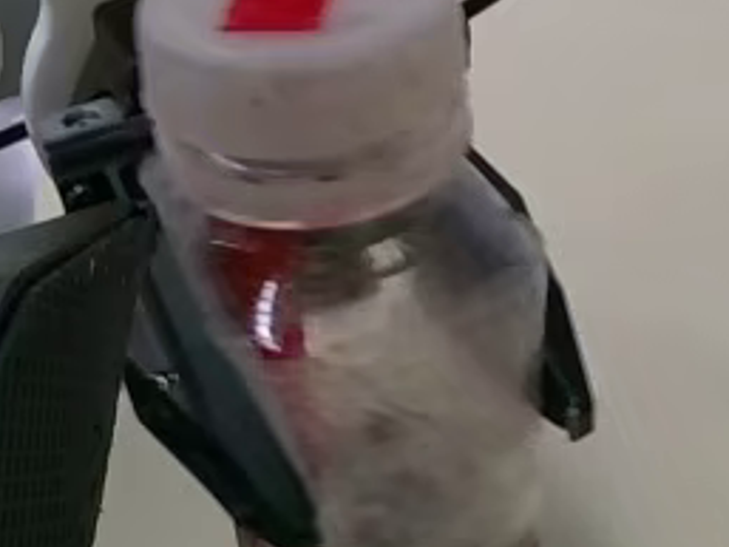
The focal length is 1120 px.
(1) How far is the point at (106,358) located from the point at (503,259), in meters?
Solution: About 0.064 m, straight-line.
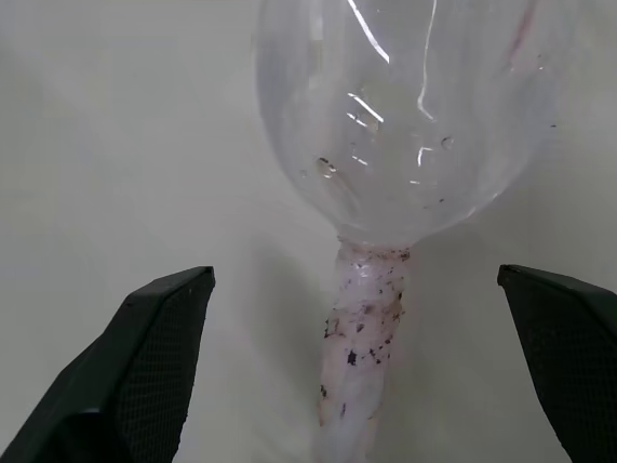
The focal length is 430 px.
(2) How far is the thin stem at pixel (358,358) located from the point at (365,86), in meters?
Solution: About 0.069 m, straight-line.
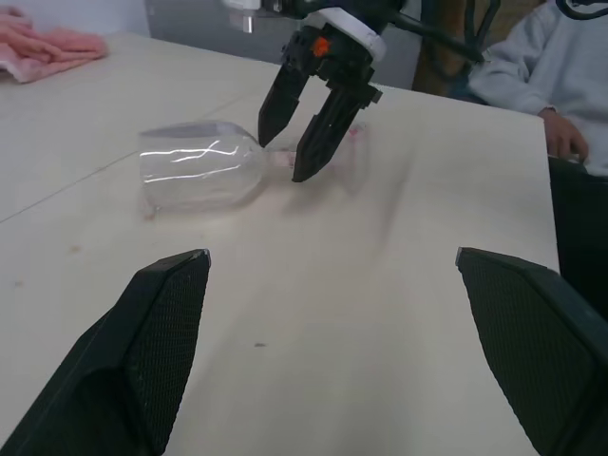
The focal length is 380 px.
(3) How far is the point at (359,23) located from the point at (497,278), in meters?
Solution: About 0.210 m, straight-line.
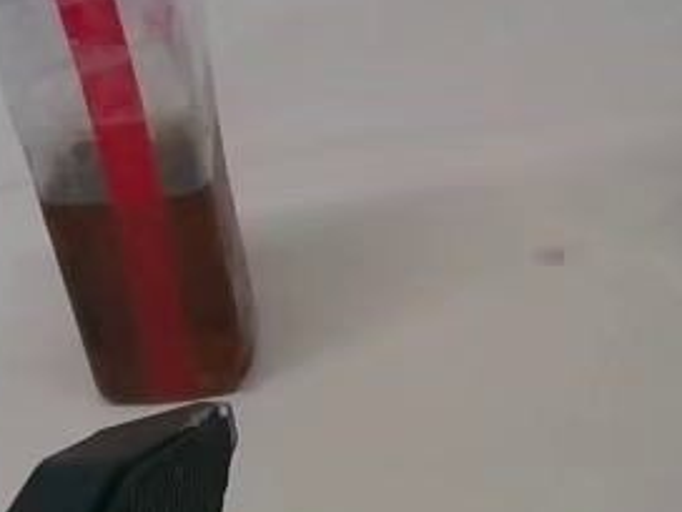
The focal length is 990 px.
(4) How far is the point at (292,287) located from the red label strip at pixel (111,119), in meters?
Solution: About 0.092 m, straight-line.
